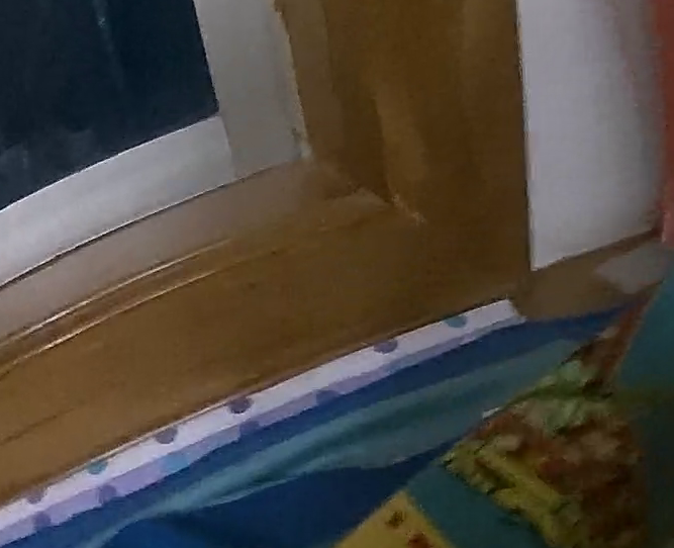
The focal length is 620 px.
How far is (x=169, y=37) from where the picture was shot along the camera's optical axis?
366 millimetres

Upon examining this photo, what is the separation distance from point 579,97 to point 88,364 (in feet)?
1.065

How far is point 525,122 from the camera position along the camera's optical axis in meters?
0.349

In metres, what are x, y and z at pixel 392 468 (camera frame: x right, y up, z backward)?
(0.023, -0.083, -0.257)

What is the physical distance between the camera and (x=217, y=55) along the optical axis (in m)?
0.377

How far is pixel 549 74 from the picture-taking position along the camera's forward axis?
0.349 metres

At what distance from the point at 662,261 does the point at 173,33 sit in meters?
0.352

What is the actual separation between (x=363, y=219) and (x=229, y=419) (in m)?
0.125

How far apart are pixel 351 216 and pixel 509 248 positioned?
0.104 meters

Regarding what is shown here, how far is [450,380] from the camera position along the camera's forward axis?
0.296 m

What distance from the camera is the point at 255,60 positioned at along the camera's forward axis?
0.385 metres

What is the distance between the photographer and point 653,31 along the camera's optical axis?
0.350 metres

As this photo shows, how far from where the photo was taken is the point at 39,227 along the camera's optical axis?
379 millimetres

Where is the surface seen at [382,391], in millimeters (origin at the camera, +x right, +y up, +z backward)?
(22, -58, -302)

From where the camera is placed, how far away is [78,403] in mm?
314

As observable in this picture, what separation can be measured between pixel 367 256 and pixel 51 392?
0.615 feet

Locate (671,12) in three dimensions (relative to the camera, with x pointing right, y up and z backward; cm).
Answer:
(19.5, 18.1, -33.1)

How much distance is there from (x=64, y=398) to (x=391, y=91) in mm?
235
